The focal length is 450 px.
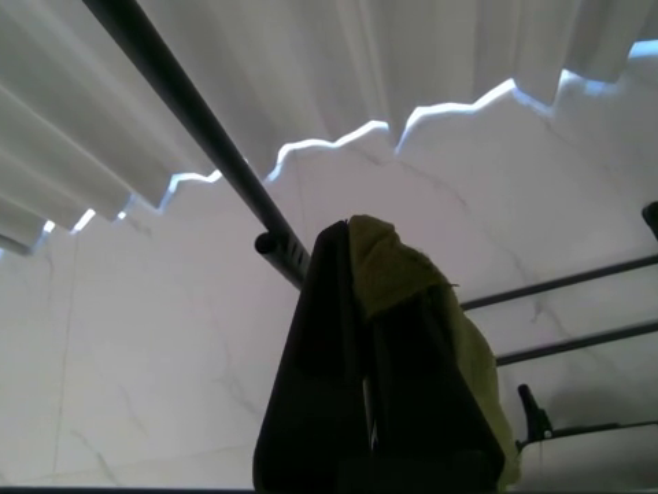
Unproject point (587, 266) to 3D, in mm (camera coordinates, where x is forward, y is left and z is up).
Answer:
(1079, -616, -47)

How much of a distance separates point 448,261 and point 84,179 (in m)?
1.086

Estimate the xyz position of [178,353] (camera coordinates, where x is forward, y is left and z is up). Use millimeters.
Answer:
(1239, 425, -301)

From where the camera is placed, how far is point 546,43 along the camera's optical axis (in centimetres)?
111.1

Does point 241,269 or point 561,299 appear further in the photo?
point 241,269

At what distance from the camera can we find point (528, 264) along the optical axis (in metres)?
1.115

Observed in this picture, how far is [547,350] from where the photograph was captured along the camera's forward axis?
102.7cm

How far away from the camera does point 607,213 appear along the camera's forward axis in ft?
3.672

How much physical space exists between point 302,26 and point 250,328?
0.772m

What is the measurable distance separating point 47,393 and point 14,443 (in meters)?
0.161

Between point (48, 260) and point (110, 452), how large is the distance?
699mm

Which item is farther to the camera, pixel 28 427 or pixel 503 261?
pixel 28 427

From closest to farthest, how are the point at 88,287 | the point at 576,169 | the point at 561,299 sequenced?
the point at 561,299, the point at 576,169, the point at 88,287

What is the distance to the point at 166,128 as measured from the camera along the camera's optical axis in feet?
3.967

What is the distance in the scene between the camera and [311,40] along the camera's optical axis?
40.85 inches

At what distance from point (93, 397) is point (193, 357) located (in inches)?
12.88

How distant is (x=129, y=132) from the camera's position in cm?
122.9

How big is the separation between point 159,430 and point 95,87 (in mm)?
896

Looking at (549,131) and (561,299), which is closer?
(561,299)

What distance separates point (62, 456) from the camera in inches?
47.13

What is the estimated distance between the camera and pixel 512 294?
1090 millimetres

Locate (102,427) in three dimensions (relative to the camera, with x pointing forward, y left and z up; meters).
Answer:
(1.206, 0.633, -0.504)

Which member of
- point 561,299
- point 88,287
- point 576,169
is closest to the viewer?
point 561,299
